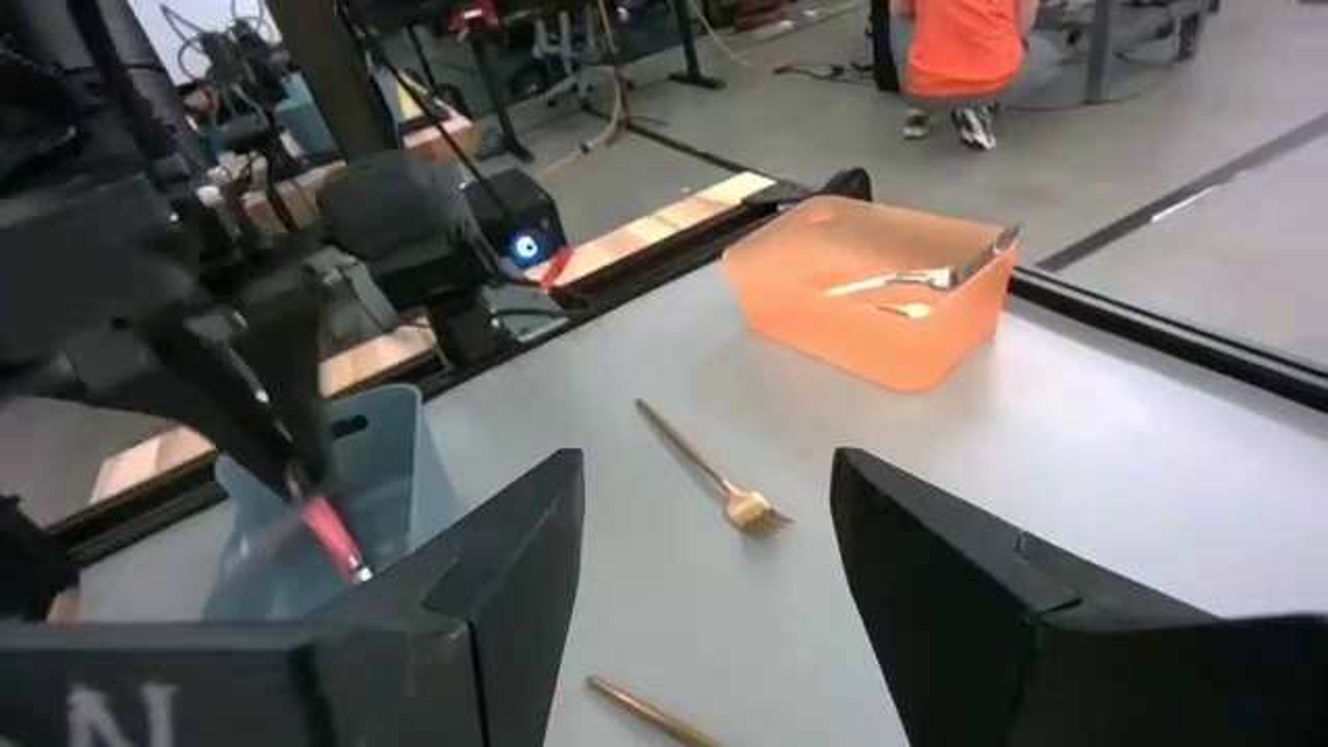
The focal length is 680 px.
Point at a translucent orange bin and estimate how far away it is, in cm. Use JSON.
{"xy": [837, 241], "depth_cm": 57.7}
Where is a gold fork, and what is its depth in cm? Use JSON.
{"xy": [754, 517], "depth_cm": 39.5}
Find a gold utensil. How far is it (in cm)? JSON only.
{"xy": [652, 712], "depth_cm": 31.6}
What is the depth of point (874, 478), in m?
0.093
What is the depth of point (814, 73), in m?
3.970
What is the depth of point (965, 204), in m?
2.366
